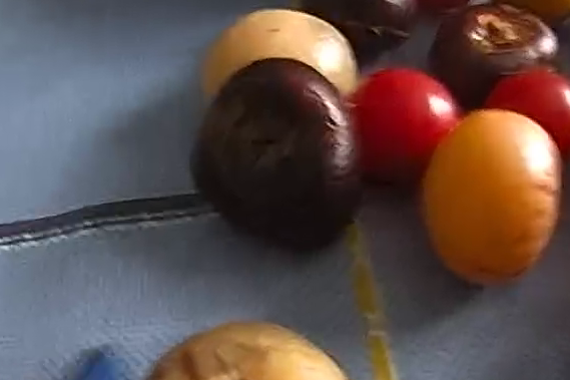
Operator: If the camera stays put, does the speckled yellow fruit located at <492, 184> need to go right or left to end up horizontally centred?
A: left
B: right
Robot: A: left
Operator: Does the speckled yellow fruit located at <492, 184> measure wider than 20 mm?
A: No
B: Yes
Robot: B: Yes
